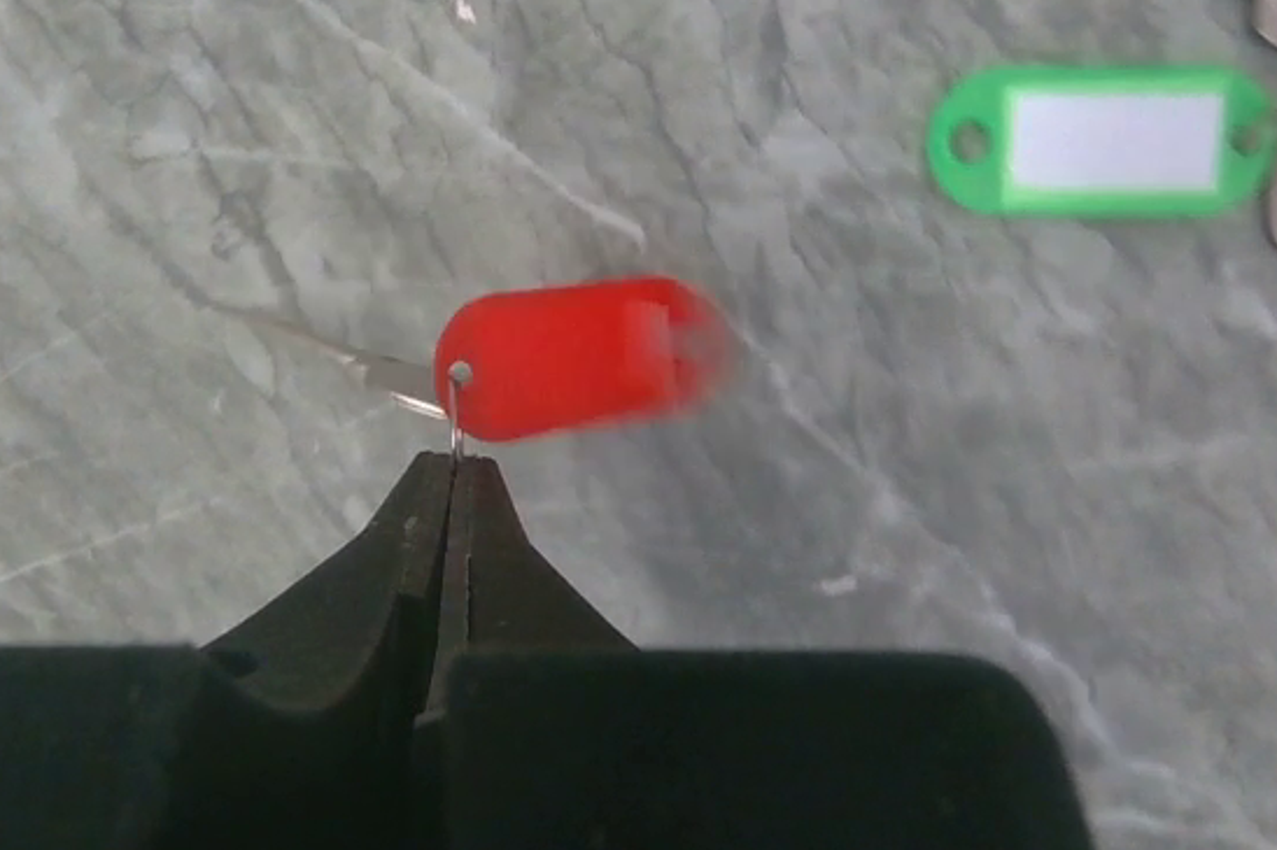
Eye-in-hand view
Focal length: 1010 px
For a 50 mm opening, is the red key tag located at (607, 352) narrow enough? Yes
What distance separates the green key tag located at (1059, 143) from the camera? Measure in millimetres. Along the camera's viewing axis, the green key tag located at (1059, 143) is 150 mm out.
